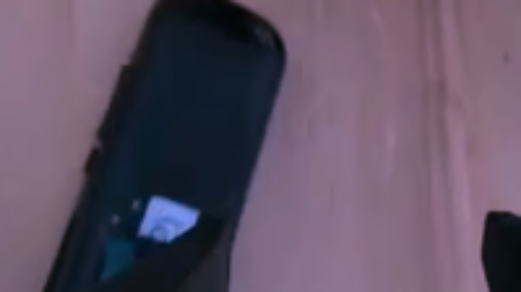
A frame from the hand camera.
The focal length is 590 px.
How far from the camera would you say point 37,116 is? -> 157 mm
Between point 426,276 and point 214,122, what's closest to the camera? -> point 214,122
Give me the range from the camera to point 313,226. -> 179 mm
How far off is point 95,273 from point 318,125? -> 79 mm
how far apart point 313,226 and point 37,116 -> 83 mm
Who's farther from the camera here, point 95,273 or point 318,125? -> point 318,125
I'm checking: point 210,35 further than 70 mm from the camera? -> yes
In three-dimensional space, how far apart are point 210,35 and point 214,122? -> 25 mm
